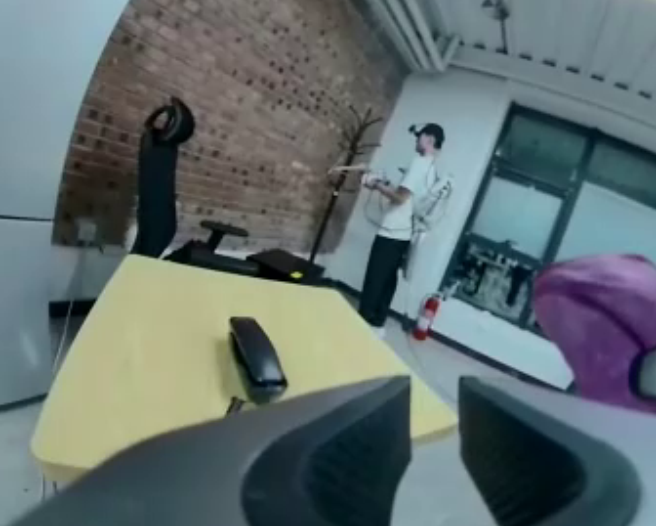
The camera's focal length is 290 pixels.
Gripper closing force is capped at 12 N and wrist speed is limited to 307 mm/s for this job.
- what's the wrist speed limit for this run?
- 307 mm/s
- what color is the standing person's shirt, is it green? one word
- White
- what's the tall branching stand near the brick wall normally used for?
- It's normally used for hanging coats and hats.
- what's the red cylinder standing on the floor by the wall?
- It's a fire extinguisher.
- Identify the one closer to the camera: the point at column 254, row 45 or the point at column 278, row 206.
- the point at column 254, row 45
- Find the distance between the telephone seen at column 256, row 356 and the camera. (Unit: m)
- 0.42 metres
